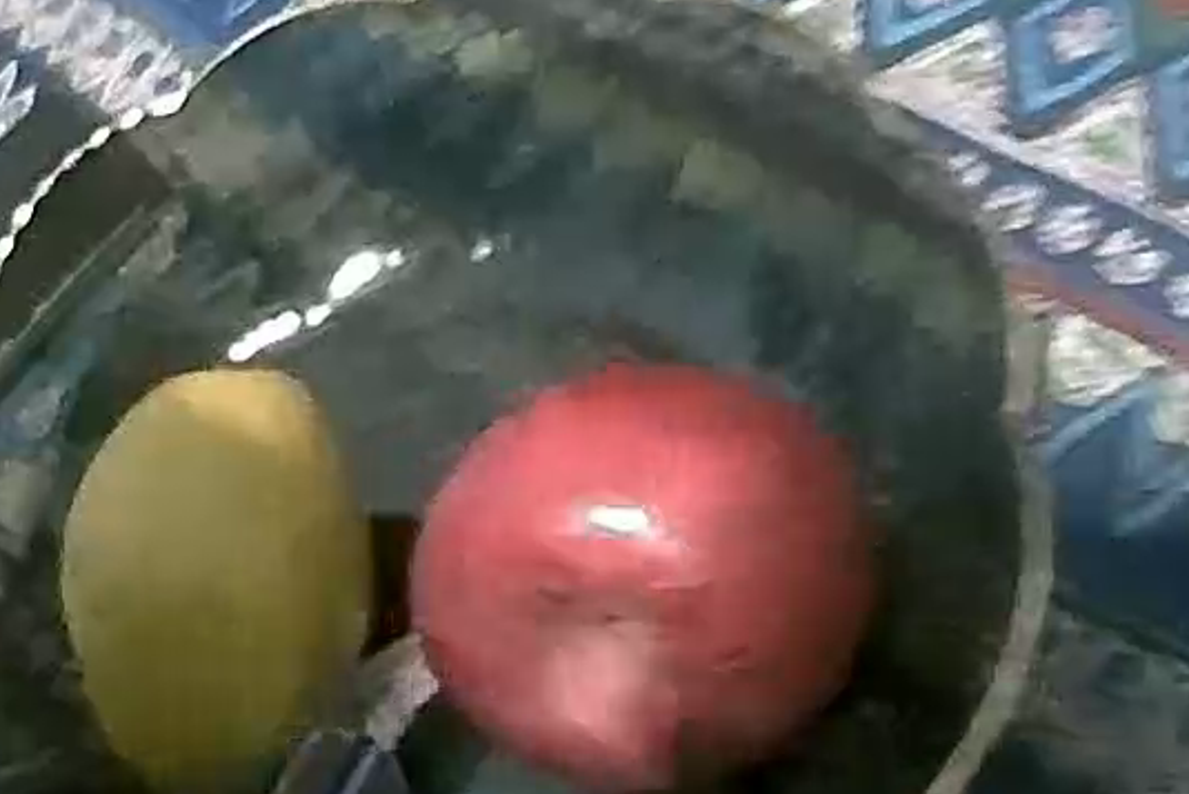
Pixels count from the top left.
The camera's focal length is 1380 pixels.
**If the yellow-green fruit seen at (218, 566) had been mistakenly moved to exactly where the red apple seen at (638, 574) is, which way would it need to go back in the image, left or right?
(A) left
(B) right**
A

**A bar sliding in from the right side of the image would reach which one last, the yellow-green fruit seen at (218, 566) or the red apple?
(A) the yellow-green fruit
(B) the red apple**
A

